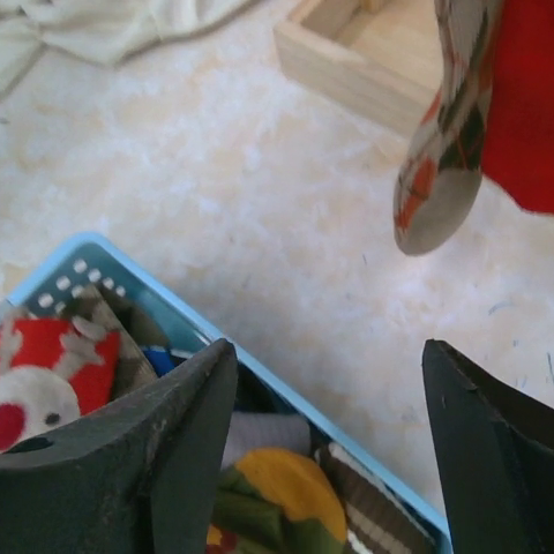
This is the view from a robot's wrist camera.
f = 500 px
For the fingers to line up with the basket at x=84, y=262, the hand should shift 16 centimetres to the left.
Counting only the direction the gripper points, the basket is ahead of the jaw tips by 13 centimetres.
